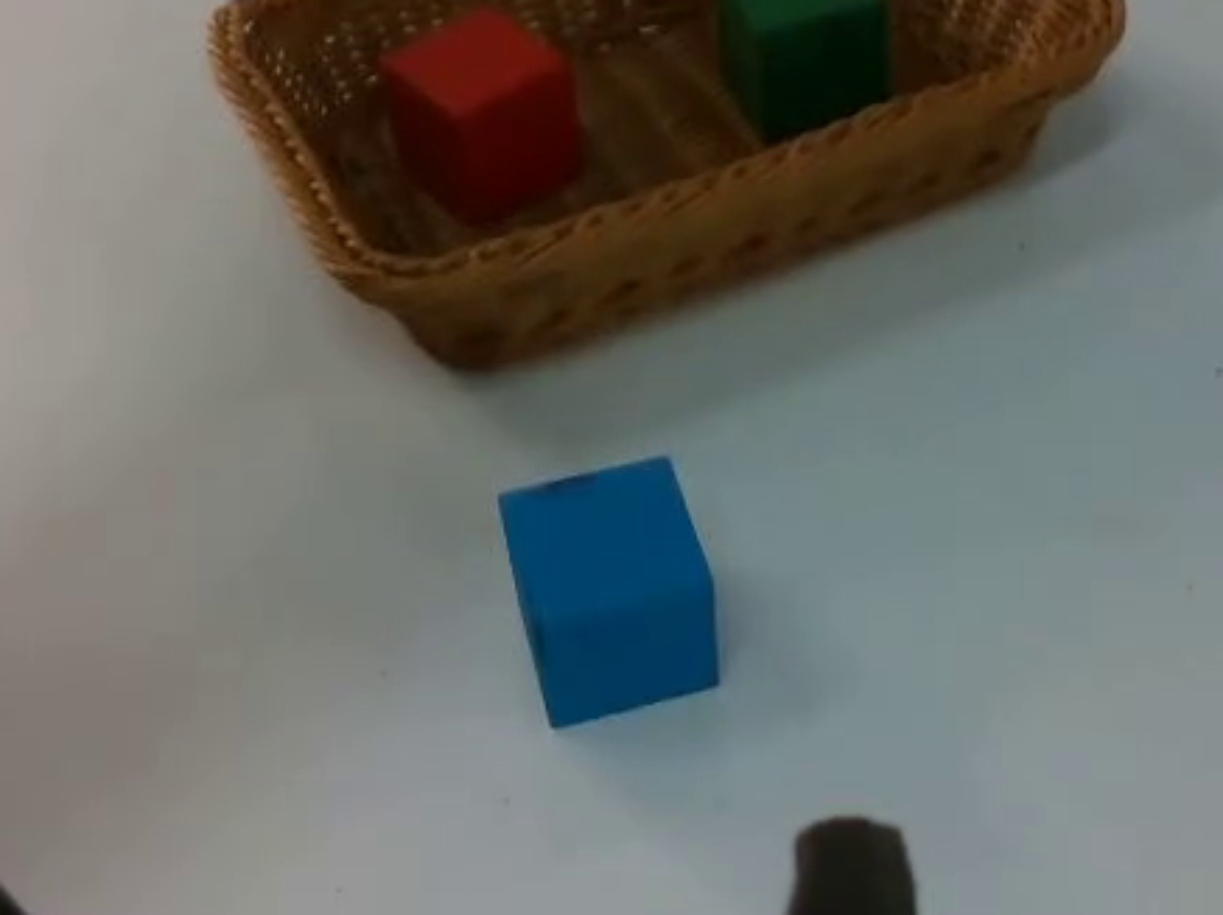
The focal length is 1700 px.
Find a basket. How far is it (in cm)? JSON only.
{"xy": [681, 211], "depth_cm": 53.7}
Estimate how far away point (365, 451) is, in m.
0.556
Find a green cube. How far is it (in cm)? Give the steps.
Pixel: (804, 9)
Endpoints: (724, 56), (885, 20)
Size in the image = √((885 - 724)² + (56 - 20)²) = 165 px
Real size ≈ 6.3 cm
Depth = focal length × real size / size in the image = 1700 × 6.3 / 165 = 64.9 cm
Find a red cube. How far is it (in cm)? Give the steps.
Pixel: (482, 99)
Endpoints: (441, 26), (530, 203)
Size in the image = √((530 - 441)² + (203 - 26)²) = 198 px
Real size ≈ 6.9 cm
Depth = focal length × real size / size in the image = 1700 × 6.9 / 198 = 59.2 cm
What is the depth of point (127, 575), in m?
0.524
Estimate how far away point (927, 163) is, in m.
0.596
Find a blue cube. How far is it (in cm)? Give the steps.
Pixel: (605, 549)
Endpoints: (585, 472), (643, 703)
Size in the image = √((643 - 585)² + (703 - 472)²) = 238 px
Real size ≈ 6.7 cm
Depth = focal length × real size / size in the image = 1700 × 6.7 / 238 = 47.9 cm
